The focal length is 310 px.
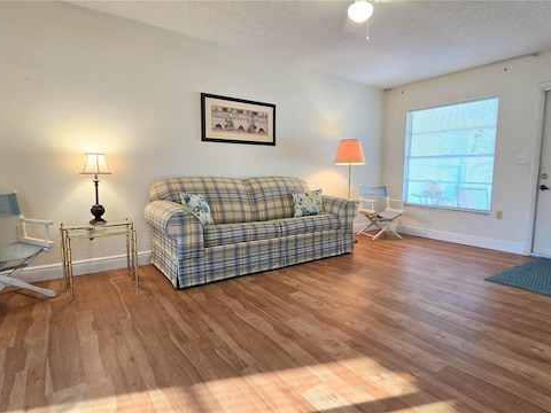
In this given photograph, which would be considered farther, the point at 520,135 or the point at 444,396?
the point at 520,135

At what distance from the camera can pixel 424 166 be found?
483cm

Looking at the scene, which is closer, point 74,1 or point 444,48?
point 74,1

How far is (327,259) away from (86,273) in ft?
7.93

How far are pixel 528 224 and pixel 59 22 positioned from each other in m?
5.31

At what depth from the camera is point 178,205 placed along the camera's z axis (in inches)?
107

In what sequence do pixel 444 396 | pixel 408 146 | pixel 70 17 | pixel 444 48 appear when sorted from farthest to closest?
1. pixel 408 146
2. pixel 444 48
3. pixel 70 17
4. pixel 444 396

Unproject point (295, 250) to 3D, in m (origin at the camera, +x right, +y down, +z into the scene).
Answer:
(0.21, 0.46, 3.28)

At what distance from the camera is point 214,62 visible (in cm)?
350

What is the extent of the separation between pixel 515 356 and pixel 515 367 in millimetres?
125

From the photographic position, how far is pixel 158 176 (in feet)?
10.9

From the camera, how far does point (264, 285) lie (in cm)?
273

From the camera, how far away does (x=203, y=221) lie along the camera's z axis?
117 inches

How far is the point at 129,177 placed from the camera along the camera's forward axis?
315 cm

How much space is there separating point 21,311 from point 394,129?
5155 mm

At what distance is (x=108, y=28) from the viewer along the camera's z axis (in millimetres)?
2921

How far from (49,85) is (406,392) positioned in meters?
3.40

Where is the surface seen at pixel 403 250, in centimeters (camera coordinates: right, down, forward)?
(162, 56, 392)

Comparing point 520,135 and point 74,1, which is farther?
point 520,135

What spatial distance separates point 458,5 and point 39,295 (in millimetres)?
4103

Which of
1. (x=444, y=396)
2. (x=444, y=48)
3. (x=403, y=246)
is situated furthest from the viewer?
(x=403, y=246)

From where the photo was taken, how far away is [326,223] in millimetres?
3499

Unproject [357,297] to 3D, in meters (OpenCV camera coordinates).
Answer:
(0.65, 0.71, 2.44)
